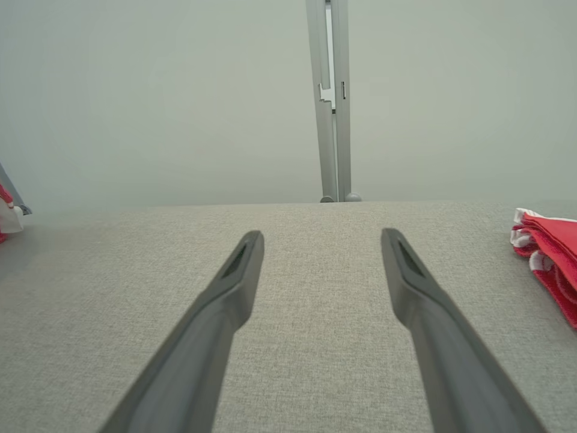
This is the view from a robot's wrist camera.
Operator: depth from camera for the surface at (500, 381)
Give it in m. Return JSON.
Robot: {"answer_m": 0.054}
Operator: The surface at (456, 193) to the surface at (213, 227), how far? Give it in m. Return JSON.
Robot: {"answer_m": 0.581}
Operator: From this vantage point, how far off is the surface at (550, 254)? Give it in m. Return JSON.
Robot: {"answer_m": 0.227}
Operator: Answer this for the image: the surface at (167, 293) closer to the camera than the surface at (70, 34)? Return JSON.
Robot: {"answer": true}
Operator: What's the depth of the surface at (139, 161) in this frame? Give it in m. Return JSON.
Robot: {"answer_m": 0.818}
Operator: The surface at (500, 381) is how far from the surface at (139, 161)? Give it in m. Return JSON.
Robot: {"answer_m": 0.899}
